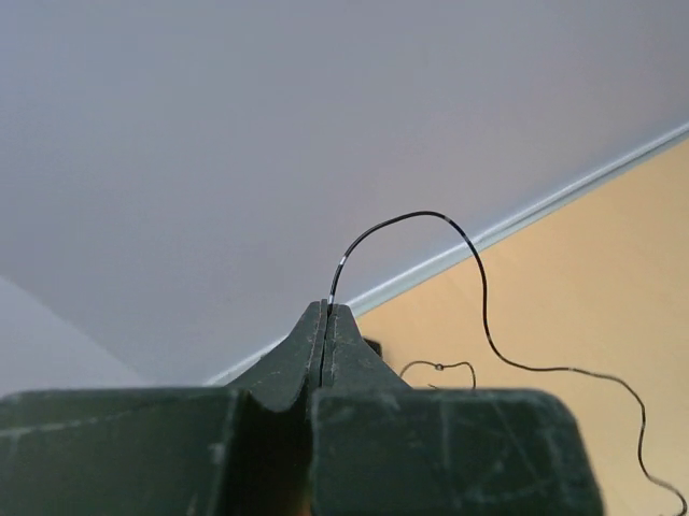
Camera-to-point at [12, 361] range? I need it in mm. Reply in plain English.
I'd say 522 millimeters.
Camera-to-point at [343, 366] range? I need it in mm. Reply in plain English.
I'd say 87 millimeters.
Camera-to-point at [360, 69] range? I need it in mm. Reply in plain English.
I'd say 546 millimeters.
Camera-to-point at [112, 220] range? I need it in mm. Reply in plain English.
I'd say 575 millimeters.
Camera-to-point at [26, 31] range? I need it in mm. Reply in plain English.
I'd say 438 millimeters.
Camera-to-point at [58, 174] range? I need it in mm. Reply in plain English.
I'd say 524 millimeters.
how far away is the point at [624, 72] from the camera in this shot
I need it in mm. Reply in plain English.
The camera is 648 millimeters from the point at [624, 72].
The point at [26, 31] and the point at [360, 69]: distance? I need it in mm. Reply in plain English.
Looks like 369 millimeters.
